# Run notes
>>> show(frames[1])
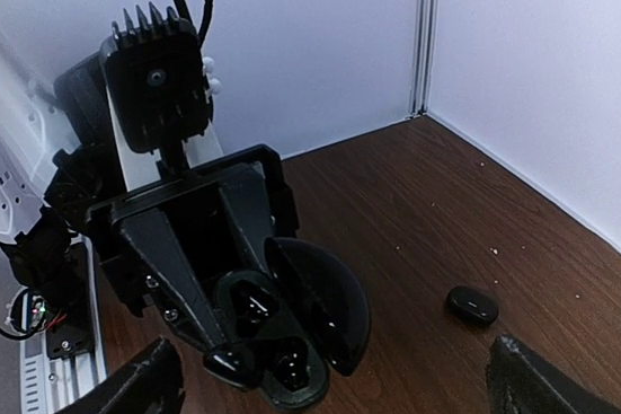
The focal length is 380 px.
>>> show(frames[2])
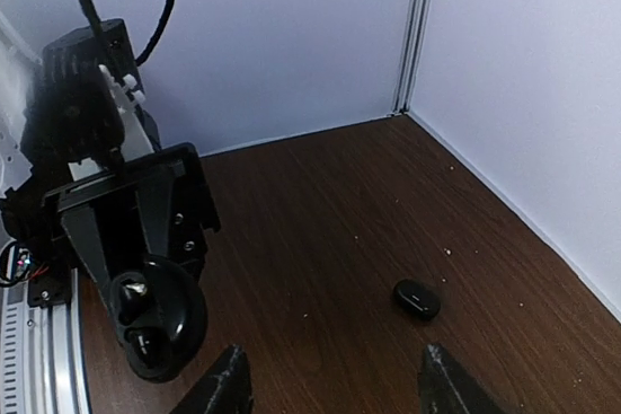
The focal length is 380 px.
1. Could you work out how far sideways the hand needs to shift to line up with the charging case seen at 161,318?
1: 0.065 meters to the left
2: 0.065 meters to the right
1
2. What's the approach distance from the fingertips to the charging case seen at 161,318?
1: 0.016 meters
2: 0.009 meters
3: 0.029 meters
3
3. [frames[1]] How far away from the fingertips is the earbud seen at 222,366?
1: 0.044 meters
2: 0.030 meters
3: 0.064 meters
2
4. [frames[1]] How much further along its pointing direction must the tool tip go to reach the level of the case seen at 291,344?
0.008 meters
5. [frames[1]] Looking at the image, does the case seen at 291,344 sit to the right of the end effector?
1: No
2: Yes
1
